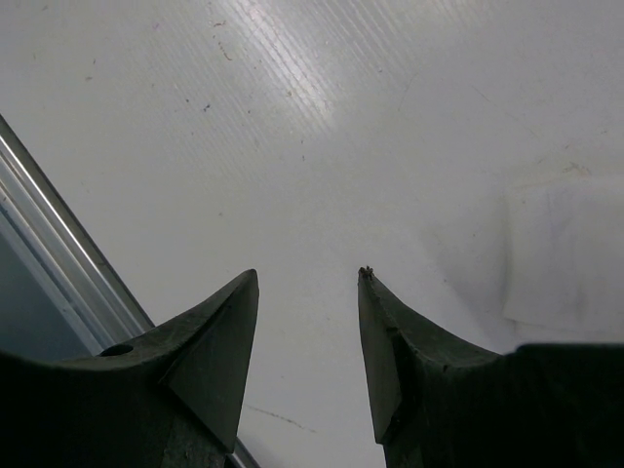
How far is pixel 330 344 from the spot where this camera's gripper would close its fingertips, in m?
0.148

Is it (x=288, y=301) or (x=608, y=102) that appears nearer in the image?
(x=608, y=102)

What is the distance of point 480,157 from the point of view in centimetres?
20.5

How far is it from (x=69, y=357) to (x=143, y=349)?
43.0 centimetres

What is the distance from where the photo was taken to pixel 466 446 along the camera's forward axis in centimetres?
4.8

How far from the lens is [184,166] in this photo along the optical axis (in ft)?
0.921

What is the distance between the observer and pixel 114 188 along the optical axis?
0.315m

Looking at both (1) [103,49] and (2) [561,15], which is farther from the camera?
(1) [103,49]

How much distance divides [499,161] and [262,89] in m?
0.146

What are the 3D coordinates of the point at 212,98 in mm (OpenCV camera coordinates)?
(-72, -89, 255)

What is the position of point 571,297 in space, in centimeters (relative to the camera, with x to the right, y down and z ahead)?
(13.5, 3.5, 20.3)

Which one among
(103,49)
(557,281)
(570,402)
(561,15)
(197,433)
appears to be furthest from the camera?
(103,49)

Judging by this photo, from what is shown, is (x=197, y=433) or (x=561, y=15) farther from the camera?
(x=561, y=15)

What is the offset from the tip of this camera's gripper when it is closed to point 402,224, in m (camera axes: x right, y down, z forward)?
(0.055, -0.023, 0.083)

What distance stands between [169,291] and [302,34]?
230 mm

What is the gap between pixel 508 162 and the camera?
20.1 centimetres

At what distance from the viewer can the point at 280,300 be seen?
28.6cm

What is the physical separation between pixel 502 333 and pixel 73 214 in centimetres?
36.4

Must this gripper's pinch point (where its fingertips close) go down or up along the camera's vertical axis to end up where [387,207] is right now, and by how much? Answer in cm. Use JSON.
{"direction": "up", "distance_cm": 3.4}

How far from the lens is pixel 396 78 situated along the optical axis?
8.22 inches

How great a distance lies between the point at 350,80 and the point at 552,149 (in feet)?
0.369

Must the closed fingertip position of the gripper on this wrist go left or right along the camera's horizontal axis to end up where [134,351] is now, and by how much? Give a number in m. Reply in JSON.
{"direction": "left", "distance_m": 0.031}

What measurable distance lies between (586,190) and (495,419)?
0.630 ft

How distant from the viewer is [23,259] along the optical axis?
389 millimetres

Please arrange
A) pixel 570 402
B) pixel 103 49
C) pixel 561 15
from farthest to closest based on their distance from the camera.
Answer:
pixel 103 49 → pixel 561 15 → pixel 570 402

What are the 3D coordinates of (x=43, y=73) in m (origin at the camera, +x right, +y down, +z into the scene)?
(-0.223, -0.128, 0.305)

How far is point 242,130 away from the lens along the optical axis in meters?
0.254
